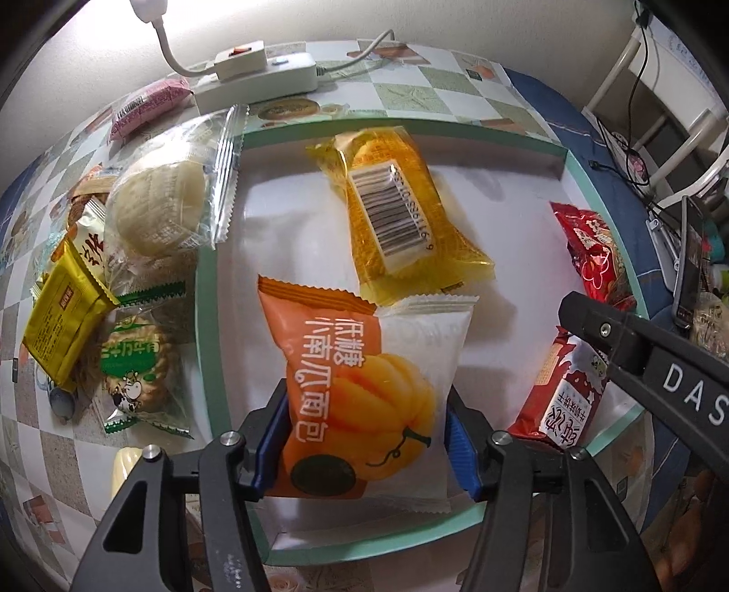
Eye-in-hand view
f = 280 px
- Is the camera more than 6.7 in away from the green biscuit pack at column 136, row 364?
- no
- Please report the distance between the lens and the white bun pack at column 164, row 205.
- approximately 3.7 in
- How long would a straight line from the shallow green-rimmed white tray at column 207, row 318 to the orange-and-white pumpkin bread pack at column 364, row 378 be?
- approximately 3.1 in
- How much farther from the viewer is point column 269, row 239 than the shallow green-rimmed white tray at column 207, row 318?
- approximately 1.4 in
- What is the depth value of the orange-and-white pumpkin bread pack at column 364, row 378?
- approximately 3.3 in
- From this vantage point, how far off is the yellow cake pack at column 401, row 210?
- approximately 4.6 in
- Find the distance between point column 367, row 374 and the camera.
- approximately 3.3 in
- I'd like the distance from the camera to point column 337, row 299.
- approximately 4.0 in
